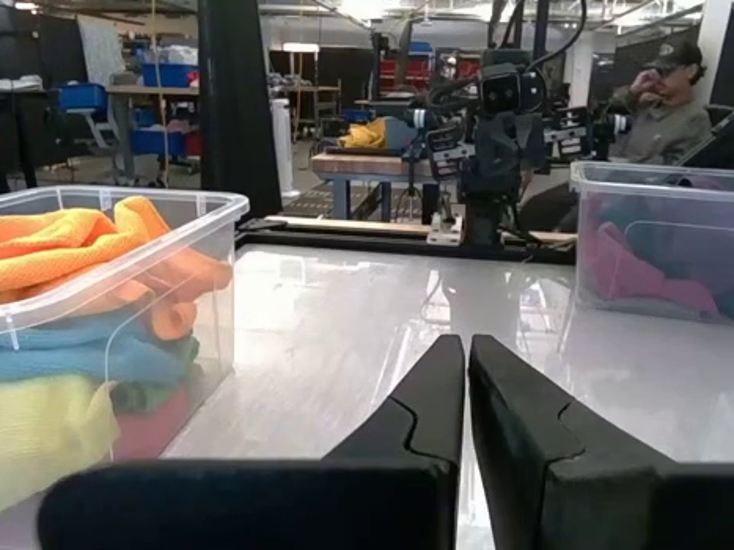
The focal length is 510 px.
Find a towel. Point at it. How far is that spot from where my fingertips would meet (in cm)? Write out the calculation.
Where the fingertips would meet: pixel (470, 361), depth ≈ 11.0 cm
Towel: pixel (8, 434), depth ≈ 26.3 cm
Ahead = object depth − fingertip depth = 26.3 − 11.0 = 15.3 cm
Right of the fingertips ≈ -22.6 cm
Down from the fingertips ≈ 6.6 cm
Distance = √(ahead² + right² + down²) = √(15.3² + (-22.6)² + 6.6²) = 28.1 cm
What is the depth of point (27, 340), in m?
0.274
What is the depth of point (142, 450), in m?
0.328
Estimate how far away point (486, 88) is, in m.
0.572
